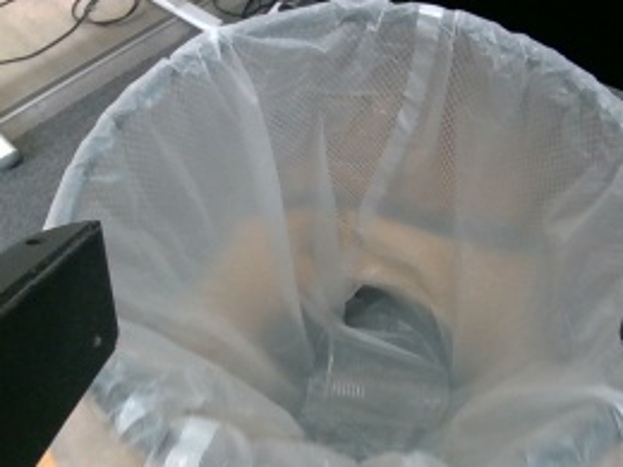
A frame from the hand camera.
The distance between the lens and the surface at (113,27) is 184.7 cm.
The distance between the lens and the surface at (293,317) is 38.2 cm.
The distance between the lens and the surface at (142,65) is 171.3 cm.
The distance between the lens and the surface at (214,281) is 30.5 cm.
